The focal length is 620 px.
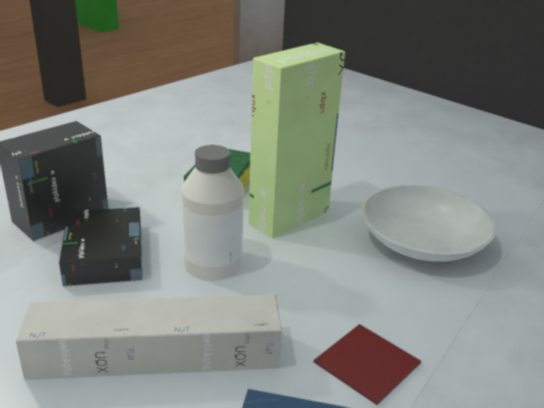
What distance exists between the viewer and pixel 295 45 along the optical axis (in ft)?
3.859

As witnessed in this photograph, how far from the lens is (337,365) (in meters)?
0.478

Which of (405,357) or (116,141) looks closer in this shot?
(405,357)

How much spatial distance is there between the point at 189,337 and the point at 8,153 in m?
0.264

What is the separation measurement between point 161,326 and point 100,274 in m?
0.122

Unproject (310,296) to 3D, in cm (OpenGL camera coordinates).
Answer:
(3.4, -8.2, -55.3)

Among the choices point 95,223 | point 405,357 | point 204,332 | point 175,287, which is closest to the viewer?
point 204,332

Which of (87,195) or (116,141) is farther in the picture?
(116,141)

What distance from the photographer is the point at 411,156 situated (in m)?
0.810

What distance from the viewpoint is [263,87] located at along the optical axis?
564mm

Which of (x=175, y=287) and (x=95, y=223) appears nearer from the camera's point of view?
(x=175, y=287)

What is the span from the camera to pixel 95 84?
9.049ft

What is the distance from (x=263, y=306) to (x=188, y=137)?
40.6 centimetres

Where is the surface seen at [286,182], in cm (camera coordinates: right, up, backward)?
(1.4, 2.1, -60.8)

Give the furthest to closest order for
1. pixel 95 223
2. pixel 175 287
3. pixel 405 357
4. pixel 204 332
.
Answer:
pixel 95 223 > pixel 175 287 > pixel 405 357 > pixel 204 332

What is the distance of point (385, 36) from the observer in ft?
3.397

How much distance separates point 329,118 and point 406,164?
0.693 ft

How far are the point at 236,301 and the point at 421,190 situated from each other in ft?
0.941

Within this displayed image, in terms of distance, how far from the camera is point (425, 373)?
18.81 inches

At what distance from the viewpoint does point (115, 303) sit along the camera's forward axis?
0.475 metres

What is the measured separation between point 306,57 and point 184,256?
0.215 m

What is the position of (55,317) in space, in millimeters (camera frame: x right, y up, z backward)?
(-159, -84, -458)

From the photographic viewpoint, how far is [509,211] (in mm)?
699
